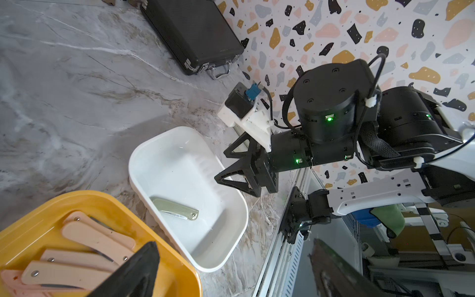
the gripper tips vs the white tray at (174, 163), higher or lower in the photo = Lower.
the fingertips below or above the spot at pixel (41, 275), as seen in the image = Above.
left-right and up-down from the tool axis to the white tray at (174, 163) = Left by 134 mm, down by 93 mm.
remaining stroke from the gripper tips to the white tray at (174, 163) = 256 mm.
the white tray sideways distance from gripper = Left by 134 mm.
